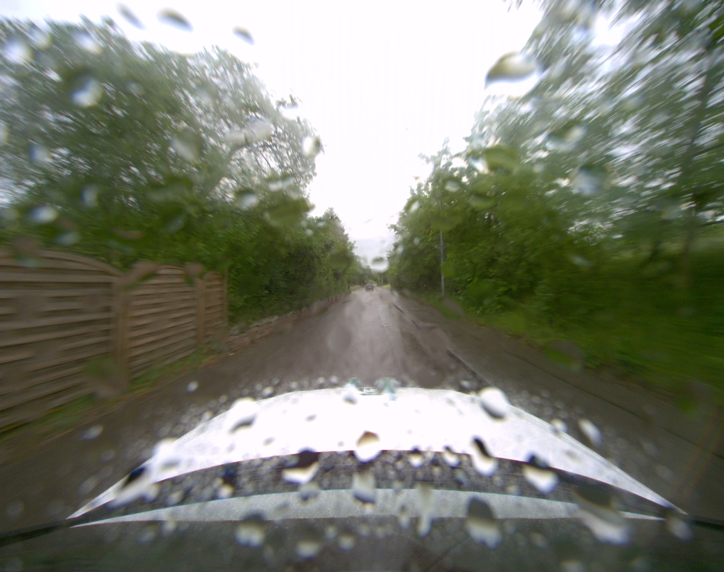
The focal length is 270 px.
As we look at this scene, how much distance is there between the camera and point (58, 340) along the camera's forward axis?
10.9 feet

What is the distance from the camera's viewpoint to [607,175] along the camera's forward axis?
10.1ft

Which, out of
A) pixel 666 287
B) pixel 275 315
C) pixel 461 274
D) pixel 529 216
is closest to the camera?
pixel 666 287

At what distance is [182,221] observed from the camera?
6.42m

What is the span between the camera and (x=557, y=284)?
5.37 m

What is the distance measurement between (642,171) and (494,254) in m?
4.48

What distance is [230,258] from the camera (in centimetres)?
712

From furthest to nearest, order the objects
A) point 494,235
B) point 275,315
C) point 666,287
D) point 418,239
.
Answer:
point 418,239
point 275,315
point 494,235
point 666,287

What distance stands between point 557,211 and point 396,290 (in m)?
32.2

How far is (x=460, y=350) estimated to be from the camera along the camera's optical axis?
5.67 m

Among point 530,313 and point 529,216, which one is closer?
point 529,216

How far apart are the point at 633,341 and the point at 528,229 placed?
3465mm

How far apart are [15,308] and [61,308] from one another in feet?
1.34

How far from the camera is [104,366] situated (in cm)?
385

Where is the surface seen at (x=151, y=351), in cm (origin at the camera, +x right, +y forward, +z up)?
(-352, 468, -108)

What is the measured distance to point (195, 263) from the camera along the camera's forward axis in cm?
679

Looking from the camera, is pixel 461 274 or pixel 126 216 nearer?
pixel 126 216

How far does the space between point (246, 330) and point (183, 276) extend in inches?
93.7

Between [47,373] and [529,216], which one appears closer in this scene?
[47,373]

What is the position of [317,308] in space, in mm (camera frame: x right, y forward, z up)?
(-2574, 16152, -1323)

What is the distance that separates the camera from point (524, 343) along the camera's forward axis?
5667 mm

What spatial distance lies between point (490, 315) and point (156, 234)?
9411mm

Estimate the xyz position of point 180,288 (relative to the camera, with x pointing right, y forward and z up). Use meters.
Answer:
(-3.51, 5.38, -0.04)
